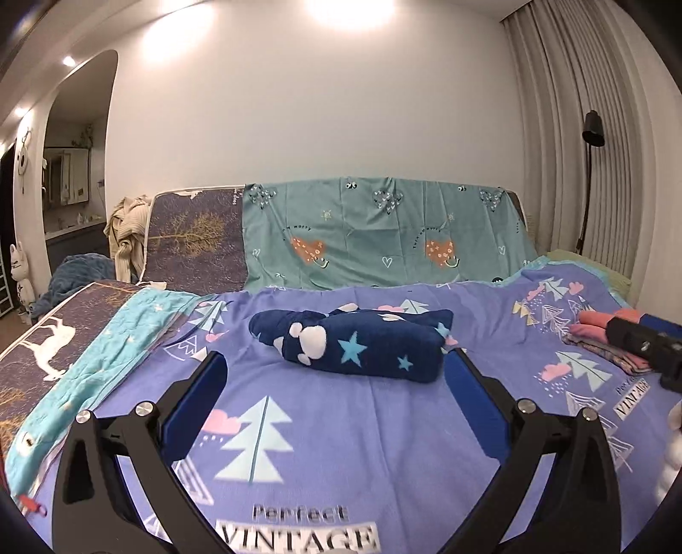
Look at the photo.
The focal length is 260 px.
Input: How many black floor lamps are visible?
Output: There is one black floor lamp.
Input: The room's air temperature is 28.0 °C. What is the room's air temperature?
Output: 28.0 °C
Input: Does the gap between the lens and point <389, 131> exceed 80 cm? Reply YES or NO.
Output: YES
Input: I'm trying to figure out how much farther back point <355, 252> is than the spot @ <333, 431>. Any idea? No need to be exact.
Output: Something like 79 cm.
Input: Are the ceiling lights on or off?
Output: Switched on
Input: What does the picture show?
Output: A two-jawed gripper faces a rolled navy cloth item with stars, lying on a purple printed cover in a room with a pale wall and grey curtains.
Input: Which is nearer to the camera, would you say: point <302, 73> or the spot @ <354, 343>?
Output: The spot @ <354, 343> is nearer.
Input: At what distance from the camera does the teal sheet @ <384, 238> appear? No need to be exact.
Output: Its depth is about 112 cm.
